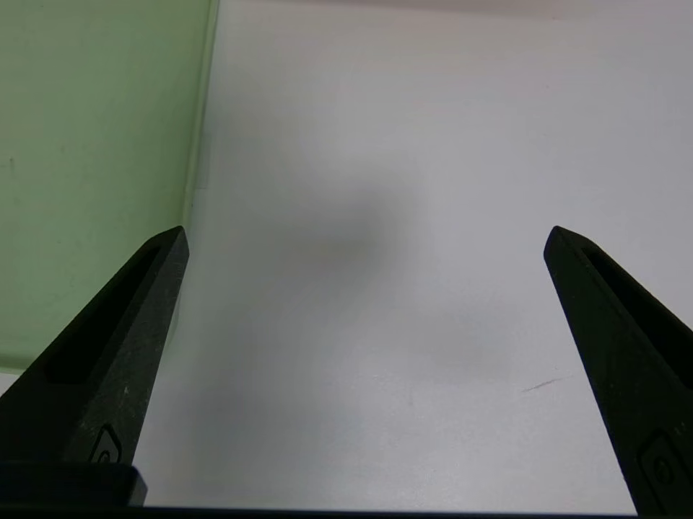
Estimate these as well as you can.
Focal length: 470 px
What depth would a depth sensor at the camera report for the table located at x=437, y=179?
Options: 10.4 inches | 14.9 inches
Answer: 10.4 inches
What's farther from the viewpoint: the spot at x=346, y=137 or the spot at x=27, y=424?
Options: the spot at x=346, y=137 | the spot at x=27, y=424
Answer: the spot at x=346, y=137
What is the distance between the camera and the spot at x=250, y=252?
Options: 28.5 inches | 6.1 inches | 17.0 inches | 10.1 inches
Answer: 10.1 inches
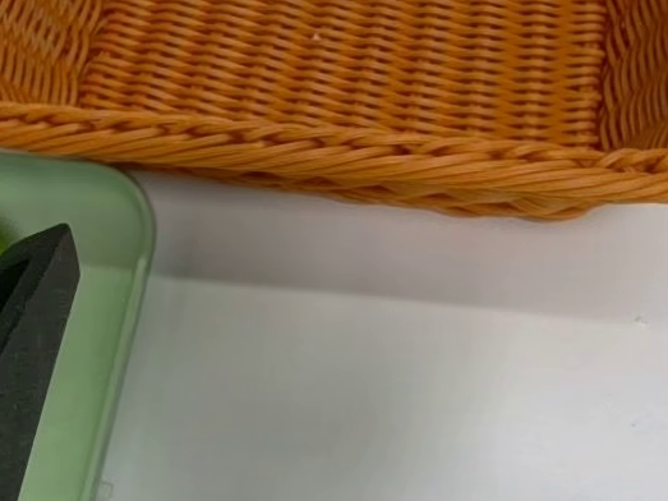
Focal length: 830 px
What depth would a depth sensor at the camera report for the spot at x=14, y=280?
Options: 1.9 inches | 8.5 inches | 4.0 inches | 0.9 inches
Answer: 4.0 inches
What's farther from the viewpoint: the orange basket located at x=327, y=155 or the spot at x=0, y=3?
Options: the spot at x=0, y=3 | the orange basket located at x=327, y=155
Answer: the spot at x=0, y=3
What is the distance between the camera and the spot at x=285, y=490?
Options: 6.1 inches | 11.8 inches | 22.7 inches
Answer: 11.8 inches
